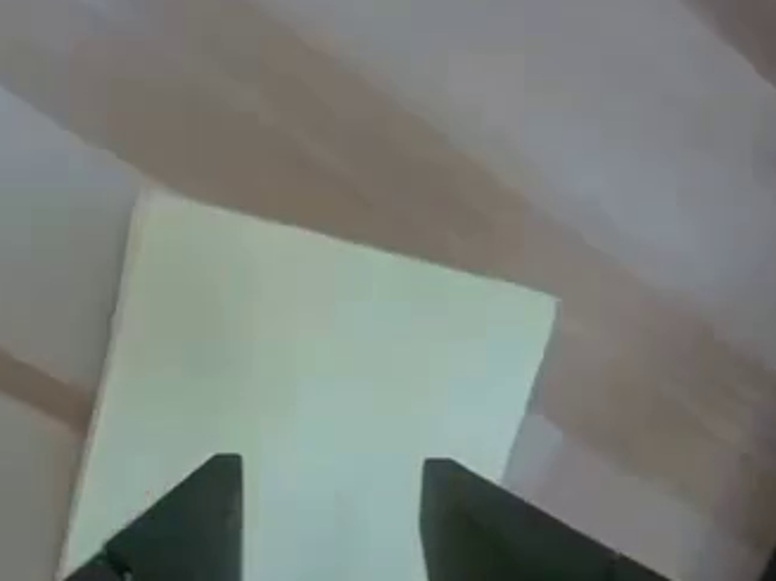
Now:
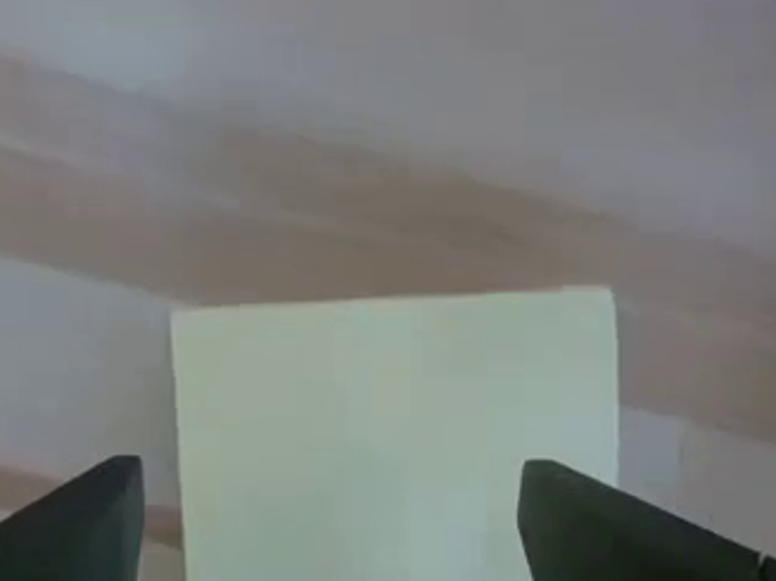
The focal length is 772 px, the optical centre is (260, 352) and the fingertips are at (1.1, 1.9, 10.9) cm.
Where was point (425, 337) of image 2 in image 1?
[381, 296]
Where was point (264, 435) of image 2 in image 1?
[202, 342]
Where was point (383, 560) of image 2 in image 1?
[284, 492]
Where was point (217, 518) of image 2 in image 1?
[133, 412]
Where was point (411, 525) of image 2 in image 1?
[319, 466]
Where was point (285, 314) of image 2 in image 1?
[256, 227]
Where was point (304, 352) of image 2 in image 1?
[264, 271]
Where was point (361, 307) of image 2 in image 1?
[340, 248]
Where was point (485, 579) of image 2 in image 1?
[367, 536]
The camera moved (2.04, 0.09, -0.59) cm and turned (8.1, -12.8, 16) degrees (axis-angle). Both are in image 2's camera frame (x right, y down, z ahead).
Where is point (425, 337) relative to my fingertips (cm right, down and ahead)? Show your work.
Same point in image 1: (381, 296)
Lens distortion: small
Corrected for the turn = (381, 296) rotated by (-8.1, 12.8, -16) degrees = (558, 346)
Disparity in x = 558 - 425 = 133 px
Pixels from centre = 558 - 260 = 298 px
Depth = (focal length × move right - pixels from centre × move ahead) / disparity = (772 × 2.04 - 298 × (-0.59)) / 133 = (1574.88 - (-175.82)) / 133 = 1750.7 / 133 = 13.2 cm
Right of the camera = (x - centre x) × depth / focal length = (425 - 260) × 13.2 / 772 = 2.8 cm
Down from the camera = (y - centre y) × depth / focal length = (337 - 352) × 13.2 / 772 = -0.3 cm
Offset = (right, down, depth) - fingertips = (2.8, -0.3, 13.2) - (1.1, 1.9, 10.9) = (1.7, -2.2, 2.3) cm
Between the fingers? no
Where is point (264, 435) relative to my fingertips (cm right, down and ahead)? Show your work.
Same point in image 1: (202, 342)
Lens distortion: small
Corrected for the turn = (202, 342) rotated by (-8.1, 12.8, -16) degrees = (389, 443)
Disparity in x = 389 - 264 = 125 px
Pixels from centre = 389 - 260 = 129 px
Depth = (focal length × move right - pixels from centre × move ahead) / disparity = (772 × 2.04 - 129 × (-0.59)) / 125 = (1574.88 - (-76.11)) / 125 = 1650.99 / 125 = 13.2 cm
Right of the camera = (x - centre x) × depth / focal length = (264 - 260) × 13.2 / 772 = 0.1 cm
Down from the camera = (y - centre y) × depth / focal length = (435 - 352) × 13.2 / 772 = 1.4 cm
Offset = (right, down, depth) - fingertips = (0.1, 1.4, 13.2) - (1.1, 1.9, 10.9) = (-1.0, -0.5, 2.3) cm
Between the fingers? no
